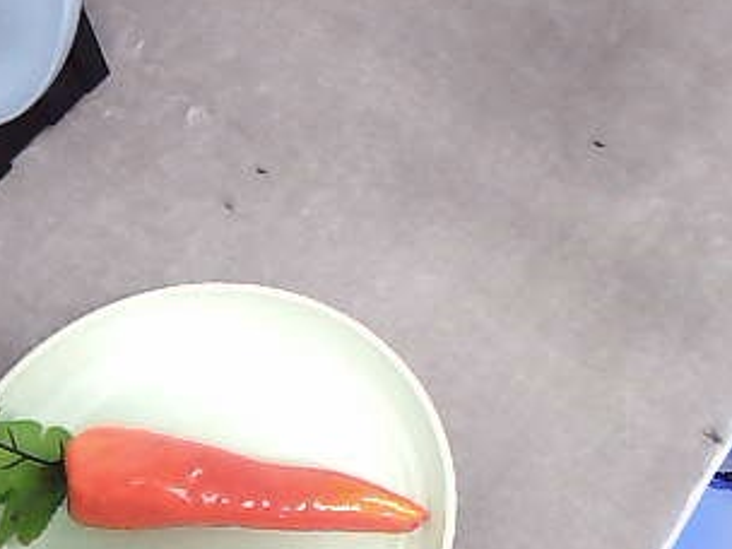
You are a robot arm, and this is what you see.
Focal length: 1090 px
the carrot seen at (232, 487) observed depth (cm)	42.7
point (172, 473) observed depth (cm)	42.4
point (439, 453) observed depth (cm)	44.3
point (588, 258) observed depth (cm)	51.0
